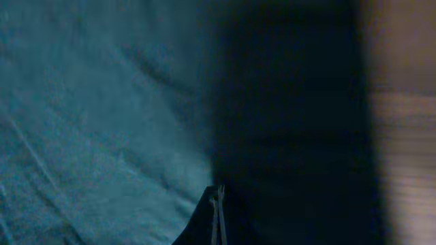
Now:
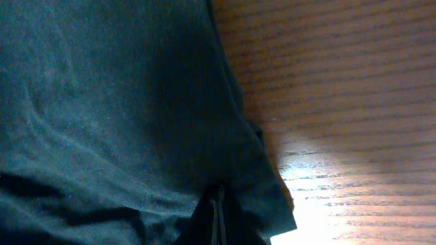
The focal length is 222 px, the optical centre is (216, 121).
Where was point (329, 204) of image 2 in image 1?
out of view
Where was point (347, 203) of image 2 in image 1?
out of view
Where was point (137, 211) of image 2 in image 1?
out of view
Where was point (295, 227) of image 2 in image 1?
out of view
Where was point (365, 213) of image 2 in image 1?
out of view
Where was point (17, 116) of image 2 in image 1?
[39, 217]
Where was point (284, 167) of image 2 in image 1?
out of view
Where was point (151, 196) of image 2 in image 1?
out of view
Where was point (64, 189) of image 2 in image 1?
out of view
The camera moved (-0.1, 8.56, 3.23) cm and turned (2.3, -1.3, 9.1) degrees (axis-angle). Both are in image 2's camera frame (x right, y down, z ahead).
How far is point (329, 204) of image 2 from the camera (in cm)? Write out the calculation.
Same point in image 1: out of view, so can't triangulate
Estimated depth ≈ 9.2 cm
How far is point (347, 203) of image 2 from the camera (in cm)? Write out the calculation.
Same point in image 1: out of view, so can't triangulate
Estimated depth ≈ 9.1 cm
